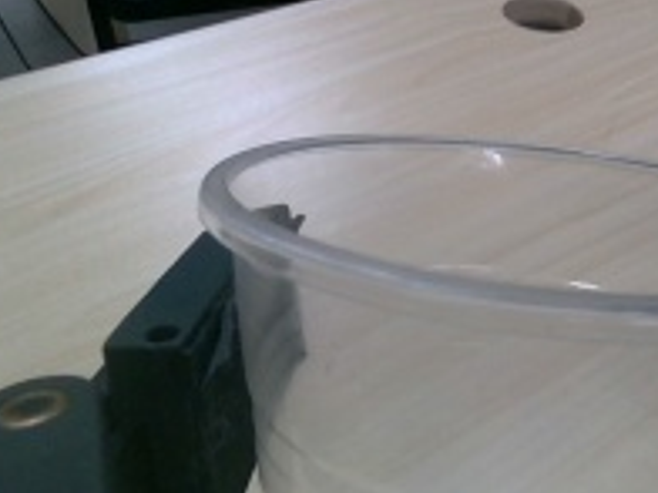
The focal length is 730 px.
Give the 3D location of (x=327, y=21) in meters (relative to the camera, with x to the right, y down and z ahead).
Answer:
(0.000, -0.128, 0.413)

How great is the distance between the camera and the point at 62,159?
32.5cm

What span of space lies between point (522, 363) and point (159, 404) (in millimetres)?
35

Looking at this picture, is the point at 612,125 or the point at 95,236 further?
the point at 612,125

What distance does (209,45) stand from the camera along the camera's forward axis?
0.395 m

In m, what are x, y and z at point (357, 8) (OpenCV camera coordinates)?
(0.017, -0.140, 0.424)

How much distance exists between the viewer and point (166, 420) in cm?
7.4

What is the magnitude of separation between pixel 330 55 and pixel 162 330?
0.329 meters

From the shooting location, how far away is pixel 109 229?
11.47 inches

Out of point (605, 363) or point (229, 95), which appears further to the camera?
point (229, 95)

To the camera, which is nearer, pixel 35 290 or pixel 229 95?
pixel 35 290

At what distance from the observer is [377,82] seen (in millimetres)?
364

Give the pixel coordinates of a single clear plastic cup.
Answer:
[525,477]

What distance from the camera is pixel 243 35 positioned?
403 millimetres

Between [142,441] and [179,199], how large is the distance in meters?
0.234

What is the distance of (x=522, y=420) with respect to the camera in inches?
2.36

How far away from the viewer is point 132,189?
12.15 inches

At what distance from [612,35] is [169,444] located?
0.395 metres
